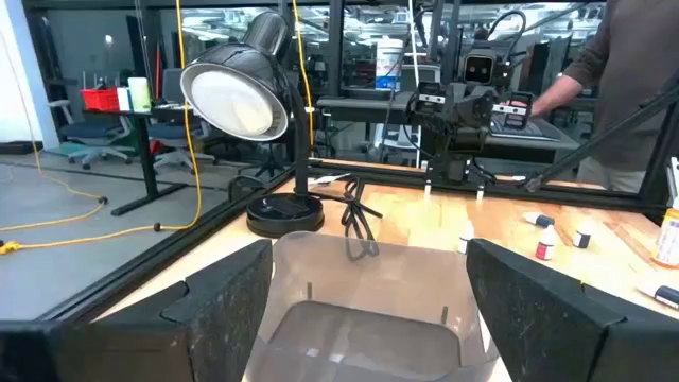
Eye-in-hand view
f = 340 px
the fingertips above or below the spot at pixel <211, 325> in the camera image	Above
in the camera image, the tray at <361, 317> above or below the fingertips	Below
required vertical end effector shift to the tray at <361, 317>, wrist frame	Down 188mm
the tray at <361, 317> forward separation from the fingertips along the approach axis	197mm
